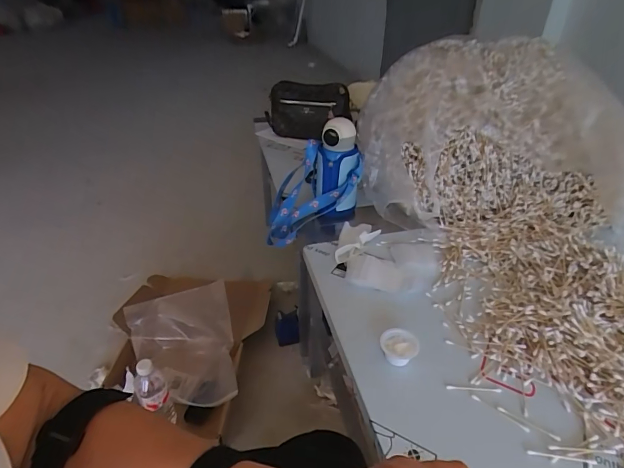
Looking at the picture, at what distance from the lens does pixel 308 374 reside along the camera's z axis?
105.6 cm

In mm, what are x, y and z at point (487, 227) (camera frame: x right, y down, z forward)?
(364, -14, 805)

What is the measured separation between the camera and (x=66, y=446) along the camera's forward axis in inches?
9.93

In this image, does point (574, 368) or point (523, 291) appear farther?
point (523, 291)

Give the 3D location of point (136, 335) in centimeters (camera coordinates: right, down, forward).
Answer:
(-48.5, 28.1, 106.9)

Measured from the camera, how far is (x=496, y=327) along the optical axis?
1.958 ft

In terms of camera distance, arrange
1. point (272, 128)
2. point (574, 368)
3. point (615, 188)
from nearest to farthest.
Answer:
point (574, 368) < point (615, 188) < point (272, 128)

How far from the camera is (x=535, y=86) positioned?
80.3 cm

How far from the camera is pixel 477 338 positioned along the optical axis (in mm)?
589

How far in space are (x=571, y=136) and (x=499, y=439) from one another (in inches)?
25.16

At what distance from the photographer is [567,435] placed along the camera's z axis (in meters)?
0.471

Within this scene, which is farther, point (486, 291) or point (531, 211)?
point (531, 211)

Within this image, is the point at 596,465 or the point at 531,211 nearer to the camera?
the point at 596,465

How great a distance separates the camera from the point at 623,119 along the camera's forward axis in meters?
0.785

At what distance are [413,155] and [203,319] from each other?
27.54 inches

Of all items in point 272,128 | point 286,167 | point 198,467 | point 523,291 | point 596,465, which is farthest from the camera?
point 272,128

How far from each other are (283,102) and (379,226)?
613mm

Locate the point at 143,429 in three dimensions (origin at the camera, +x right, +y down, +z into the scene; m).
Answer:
(-0.115, 0.134, 0.266)

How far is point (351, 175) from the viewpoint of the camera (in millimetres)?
815

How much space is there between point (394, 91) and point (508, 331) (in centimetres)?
53.5

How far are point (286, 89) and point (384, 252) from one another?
2.303ft

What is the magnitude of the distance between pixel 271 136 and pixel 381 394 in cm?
95.9

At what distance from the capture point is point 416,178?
2.650 ft
